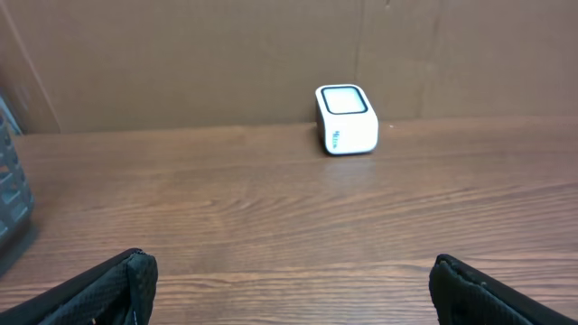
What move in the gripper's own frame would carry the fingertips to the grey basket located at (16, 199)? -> 11.5 in to the left, 3.9 in down, 7.5 in forward
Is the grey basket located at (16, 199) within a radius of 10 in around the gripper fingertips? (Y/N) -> N
